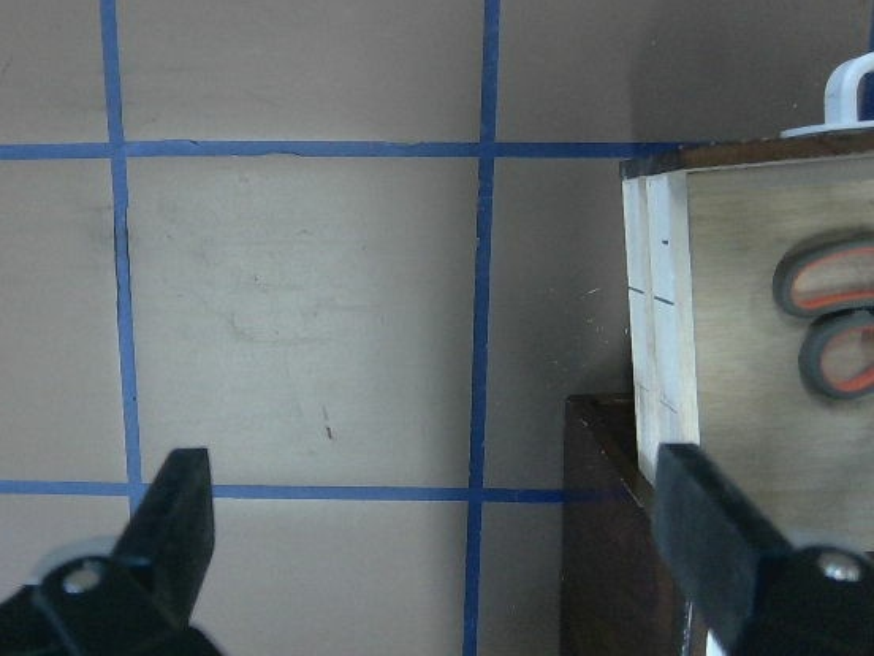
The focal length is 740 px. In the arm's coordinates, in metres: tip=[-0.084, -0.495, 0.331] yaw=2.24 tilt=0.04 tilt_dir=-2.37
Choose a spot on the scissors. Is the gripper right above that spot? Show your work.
Scissors: at (822, 282)
Going straight down, the gripper lands at: (411, 249)
Gap right in the image ~ 0.202 m
Gap up in the image ~ -0.002 m
Image right, in the arm's axes = (cos(yaw), sin(yaw)) = (cos(2.24), sin(2.24)) = (-0.620, 0.784)
Image up, in the arm's axes = (-sin(yaw), cos(yaw)) = (-0.784, -0.620)
Move = gap right * image right + gap up * image up = 0.202 * (-0.620, 0.784) + (-0.002) * (-0.784, -0.620) = (-0.124, 0.160) m
Goal = tip + move = (-0.084, -0.495) + (-0.124, 0.160) = (-0.208, -0.335) m
Length of the move = sqrt((-0.124)**2 + 0.160**2) = 0.202 m
Lined up (within 0.02 m)? 0.202 >= 0.02, so no
